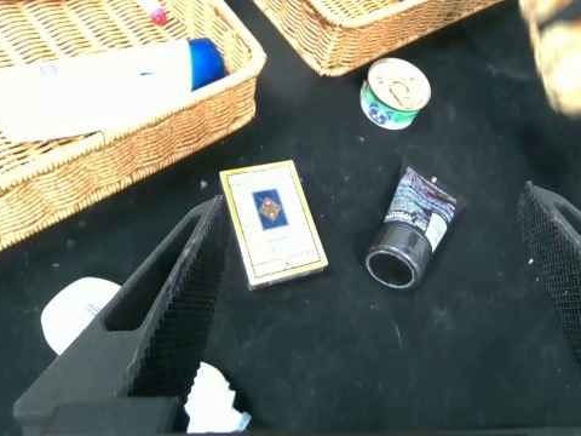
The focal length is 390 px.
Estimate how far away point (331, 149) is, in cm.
36.5
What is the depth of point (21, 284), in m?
0.26
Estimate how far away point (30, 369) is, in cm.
24.0
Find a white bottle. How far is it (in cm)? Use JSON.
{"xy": [85, 95], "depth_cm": 28.1}
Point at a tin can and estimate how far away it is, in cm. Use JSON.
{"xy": [396, 86], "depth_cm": 37.5}
